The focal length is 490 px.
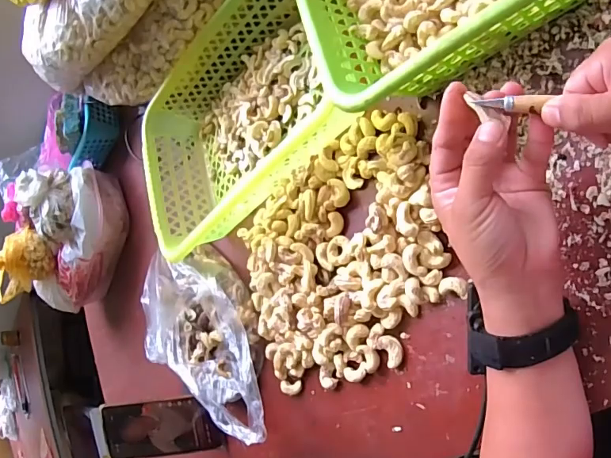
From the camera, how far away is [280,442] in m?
0.546

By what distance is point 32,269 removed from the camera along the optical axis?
2.620 ft

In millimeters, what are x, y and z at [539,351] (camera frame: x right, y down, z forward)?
(139, 74, 264)

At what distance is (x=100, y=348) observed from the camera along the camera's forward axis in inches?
39.34

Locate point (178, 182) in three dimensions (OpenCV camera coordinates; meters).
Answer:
(-0.174, -0.063, 0.647)

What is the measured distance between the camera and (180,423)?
617mm

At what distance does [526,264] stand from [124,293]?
0.809m

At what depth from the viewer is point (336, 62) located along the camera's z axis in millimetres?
387

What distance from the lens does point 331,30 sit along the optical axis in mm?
398

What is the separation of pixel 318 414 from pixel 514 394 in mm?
271

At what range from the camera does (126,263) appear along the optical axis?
0.885 m

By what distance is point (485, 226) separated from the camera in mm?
252

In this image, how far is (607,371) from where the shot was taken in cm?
28.3

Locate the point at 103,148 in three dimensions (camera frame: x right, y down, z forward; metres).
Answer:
(-0.420, -0.166, 0.933)
